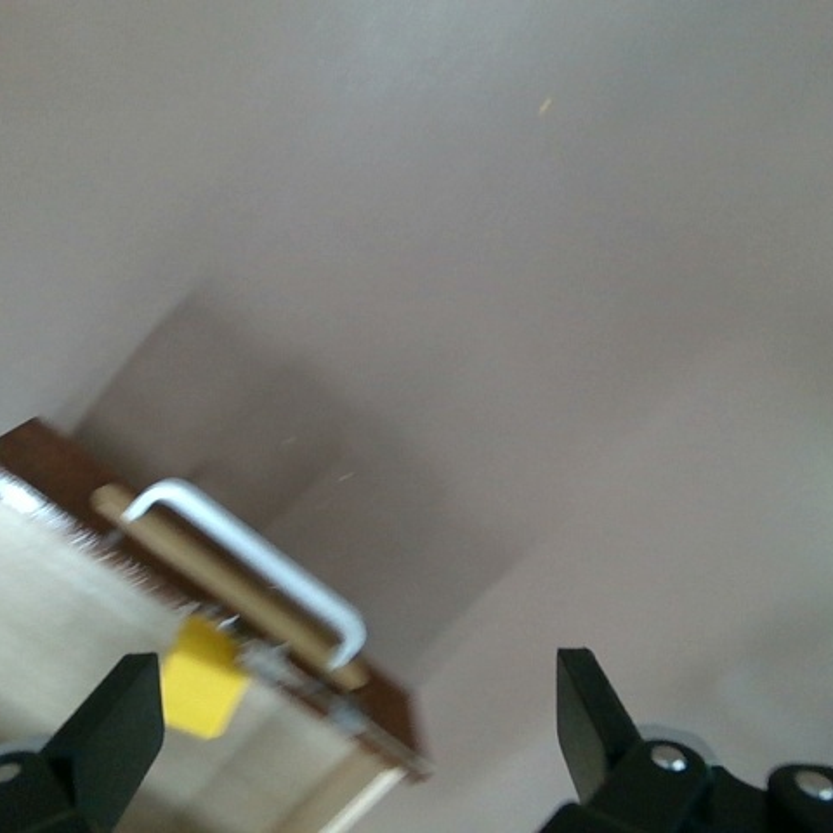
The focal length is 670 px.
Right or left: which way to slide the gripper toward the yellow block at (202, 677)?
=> left
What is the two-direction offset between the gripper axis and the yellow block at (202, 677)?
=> left by 105 millimeters / down by 116 millimeters
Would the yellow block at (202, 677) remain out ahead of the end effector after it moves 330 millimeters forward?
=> nope
